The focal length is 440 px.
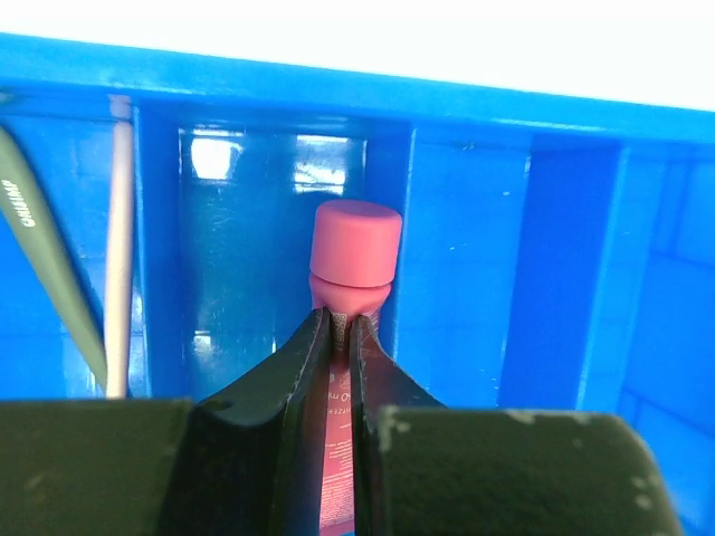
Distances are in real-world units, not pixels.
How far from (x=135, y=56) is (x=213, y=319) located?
12.2cm

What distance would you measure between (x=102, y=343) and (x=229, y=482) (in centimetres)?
16.8

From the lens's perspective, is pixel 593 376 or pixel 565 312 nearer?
pixel 565 312

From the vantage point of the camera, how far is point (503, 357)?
0.236 meters

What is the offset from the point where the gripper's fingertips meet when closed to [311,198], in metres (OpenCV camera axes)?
(-0.015, -0.050, 0.045)

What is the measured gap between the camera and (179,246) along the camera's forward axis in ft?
0.595

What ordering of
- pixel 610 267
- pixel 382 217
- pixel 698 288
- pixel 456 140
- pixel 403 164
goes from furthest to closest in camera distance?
pixel 610 267 > pixel 698 288 > pixel 456 140 > pixel 403 164 > pixel 382 217

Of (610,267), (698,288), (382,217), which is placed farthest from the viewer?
(610,267)

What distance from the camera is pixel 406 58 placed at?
192 millimetres

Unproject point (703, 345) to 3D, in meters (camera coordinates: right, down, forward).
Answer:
(0.170, 0.035, 0.212)

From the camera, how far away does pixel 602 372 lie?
0.254 m

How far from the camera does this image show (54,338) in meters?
0.186

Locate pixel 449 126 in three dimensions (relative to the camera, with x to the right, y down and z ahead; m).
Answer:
(0.030, -0.047, 0.139)

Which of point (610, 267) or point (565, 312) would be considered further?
point (610, 267)

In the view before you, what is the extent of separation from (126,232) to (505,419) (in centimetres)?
16.0

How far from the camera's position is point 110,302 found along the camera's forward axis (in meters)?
0.160

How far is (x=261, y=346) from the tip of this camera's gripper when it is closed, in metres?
0.070

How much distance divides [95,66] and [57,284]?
10.6 centimetres

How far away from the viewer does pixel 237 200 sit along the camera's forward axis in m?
0.189

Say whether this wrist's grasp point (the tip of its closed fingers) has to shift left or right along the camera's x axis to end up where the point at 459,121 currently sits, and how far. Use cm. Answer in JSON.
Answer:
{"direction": "right", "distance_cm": 3.4}

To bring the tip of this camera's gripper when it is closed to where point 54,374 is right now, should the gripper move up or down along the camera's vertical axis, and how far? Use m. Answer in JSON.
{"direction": "down", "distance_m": 0.027}

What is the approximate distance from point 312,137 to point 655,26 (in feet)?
0.600

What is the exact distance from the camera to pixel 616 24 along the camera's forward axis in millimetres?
212

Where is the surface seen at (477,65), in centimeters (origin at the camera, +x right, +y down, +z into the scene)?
(5.6, -9.5, 20.0)

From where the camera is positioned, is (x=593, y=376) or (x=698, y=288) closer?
(x=698, y=288)

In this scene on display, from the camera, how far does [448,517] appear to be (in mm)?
29

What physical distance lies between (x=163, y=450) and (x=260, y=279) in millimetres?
170
